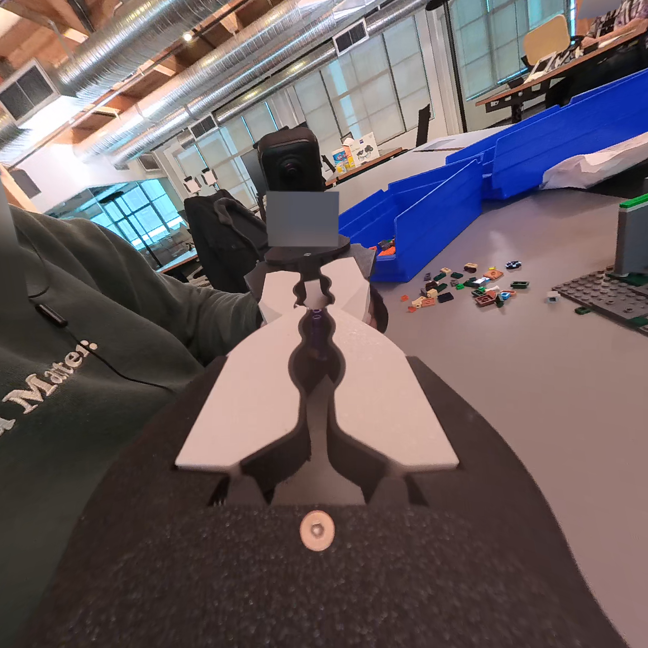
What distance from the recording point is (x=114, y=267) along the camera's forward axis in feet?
1.06

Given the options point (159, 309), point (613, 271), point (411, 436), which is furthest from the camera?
point (159, 309)

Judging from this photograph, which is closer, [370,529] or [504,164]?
[370,529]

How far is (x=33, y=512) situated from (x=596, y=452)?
0.32m

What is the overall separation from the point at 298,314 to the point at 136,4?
4191 millimetres

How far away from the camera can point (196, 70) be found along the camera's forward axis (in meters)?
4.16

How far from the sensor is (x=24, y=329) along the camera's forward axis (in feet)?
0.66

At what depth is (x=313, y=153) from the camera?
210mm

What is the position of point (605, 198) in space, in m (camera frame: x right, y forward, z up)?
(0.401, 0.425, 0.178)

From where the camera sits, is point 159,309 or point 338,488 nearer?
point 338,488

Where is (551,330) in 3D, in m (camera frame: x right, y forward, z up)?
(0.201, 0.260, -0.007)

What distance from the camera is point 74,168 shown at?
454.1 cm

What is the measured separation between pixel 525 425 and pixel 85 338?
1.128 ft

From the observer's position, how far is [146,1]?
102.63 inches

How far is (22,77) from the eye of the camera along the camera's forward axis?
2.77 m

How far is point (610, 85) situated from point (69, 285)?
36.20 inches

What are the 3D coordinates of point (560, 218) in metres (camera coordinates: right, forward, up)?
(0.342, 0.430, 0.152)

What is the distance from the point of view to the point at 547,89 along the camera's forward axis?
99.96 inches

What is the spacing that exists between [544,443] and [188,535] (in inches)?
8.55

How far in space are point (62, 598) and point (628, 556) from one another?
8.23 inches

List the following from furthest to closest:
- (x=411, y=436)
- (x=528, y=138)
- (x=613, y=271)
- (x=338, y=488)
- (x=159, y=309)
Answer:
(x=528, y=138) > (x=159, y=309) > (x=613, y=271) > (x=338, y=488) > (x=411, y=436)

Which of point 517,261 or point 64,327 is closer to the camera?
point 64,327

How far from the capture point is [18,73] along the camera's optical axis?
273.1 centimetres
